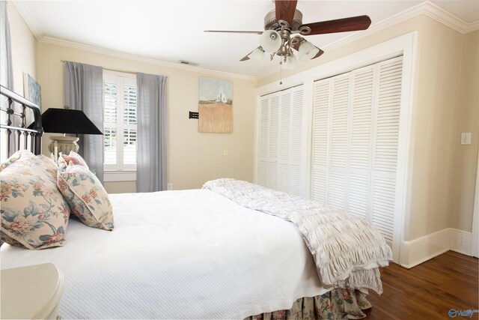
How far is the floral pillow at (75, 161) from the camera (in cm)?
177.6
